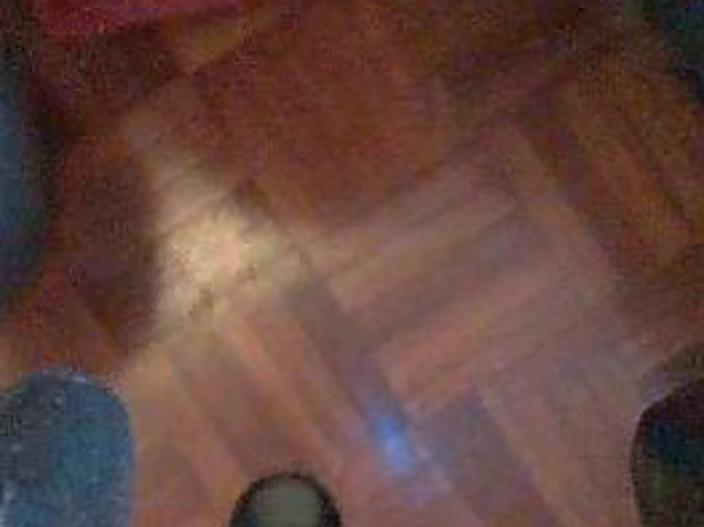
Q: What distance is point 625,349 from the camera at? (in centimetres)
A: About 65.6 cm.
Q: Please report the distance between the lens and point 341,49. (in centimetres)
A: Estimated at 66.6 cm.
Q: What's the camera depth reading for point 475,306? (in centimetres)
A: It's 65.4 cm away.
